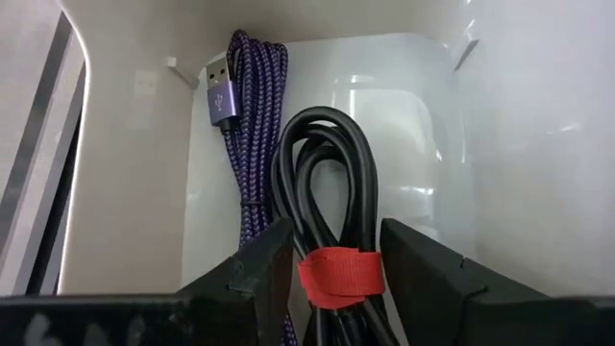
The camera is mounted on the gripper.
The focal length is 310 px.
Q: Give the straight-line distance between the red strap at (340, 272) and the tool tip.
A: 0.016 meters
